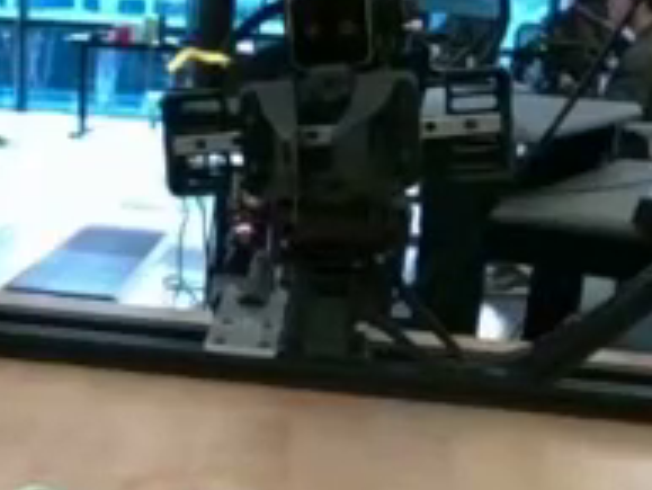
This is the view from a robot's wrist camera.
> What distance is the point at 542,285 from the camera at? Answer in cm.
Approximately 123 centimetres.
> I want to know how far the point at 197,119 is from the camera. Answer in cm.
Close to 60 centimetres.
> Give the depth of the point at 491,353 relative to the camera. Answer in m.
The camera is 0.79 metres from the point at 491,353.
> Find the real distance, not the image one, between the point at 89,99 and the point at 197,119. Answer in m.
That's roughly 4.51 metres.
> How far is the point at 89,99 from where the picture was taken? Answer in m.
Estimated at 4.96 metres.
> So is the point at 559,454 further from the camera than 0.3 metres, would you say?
yep
